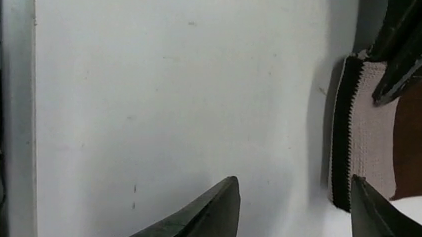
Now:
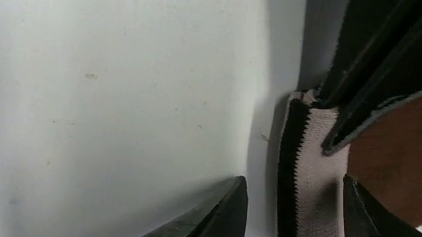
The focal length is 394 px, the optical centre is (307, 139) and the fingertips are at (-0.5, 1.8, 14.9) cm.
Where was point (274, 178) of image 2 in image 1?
[330, 127]
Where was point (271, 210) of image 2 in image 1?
[326, 159]
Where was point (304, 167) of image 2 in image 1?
[357, 113]
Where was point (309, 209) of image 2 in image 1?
[361, 151]
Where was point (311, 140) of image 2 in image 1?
[363, 89]
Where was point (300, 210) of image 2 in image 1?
[352, 152]
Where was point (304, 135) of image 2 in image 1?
[358, 84]
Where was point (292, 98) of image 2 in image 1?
[348, 56]
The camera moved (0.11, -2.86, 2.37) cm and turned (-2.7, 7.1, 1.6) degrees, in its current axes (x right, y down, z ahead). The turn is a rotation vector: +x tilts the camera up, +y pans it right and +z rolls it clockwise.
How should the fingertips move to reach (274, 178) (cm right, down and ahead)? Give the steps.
In image 1: (330, 127)
Lens distortion: small
With the camera's turn undone = (330, 127) rotated by (2.7, -7.1, -1.6) degrees = (281, 108)
Shift in y = 108 − 178 = -70 px
Pixels from centre = 108 − 139 = -31 px
Depth = (focal length × move down − pixels from centre × move ahead) ÷ shift = (394 × (-2.86) − (-31) × 2.37) ÷ (-70) = (-1126.84 − (-73.47)) ÷ (-70) = -1053.37 ÷ (-70) = 15.0 cm
Right of the camera = (x − centre x) × depth ÷ focal length = (274 − 307) × 15.0 ÷ 394 = -1.3 cm
Down from the camera = (y − centre y) × depth ÷ focal length = (178 − 139) × 15.0 ÷ 394 = 1.5 cm
From the fingertips = (right, down, depth) − fingertips = (-1.3, 1.5, 15.0) − (-0.5, 1.8, 14.9) = (-0.8, -0.3, 0.1) cm
Between the fingers? yes
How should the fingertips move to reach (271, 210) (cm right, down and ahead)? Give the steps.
In image 1: (326, 159)
Lens distortion: small
With the camera's turn undone = (326, 159) rotated by (2.7, -7.1, -1.6) degrees = (277, 141)
Shift in y = 141 − 210 = -69 px
Pixels from centre = 141 − 139 = 2 px
Depth = (focal length × move down − pixels from centre × move ahead) ÷ shift = (394 × (-2.86) − 2 × 2.37) ÷ (-69) = (-1126.84 − 4.74) ÷ (-69) = -1131.58 ÷ (-69) = 16.4 cm
Right of the camera = (x − centre x) × depth ÷ focal length = (271 − 307) × 16.4 ÷ 394 = -1.5 cm
Down from the camera = (y − centre y) × depth ÷ focal length = (210 − 139) × 16.4 ÷ 394 = 3.0 cm
From the fingertips = (right, down, depth) − fingertips = (-1.5, 3.0, 16.4) − (-0.5, 1.8, 14.9) = (-1.0, 1.2, 1.5) cm
Between the fingers? no
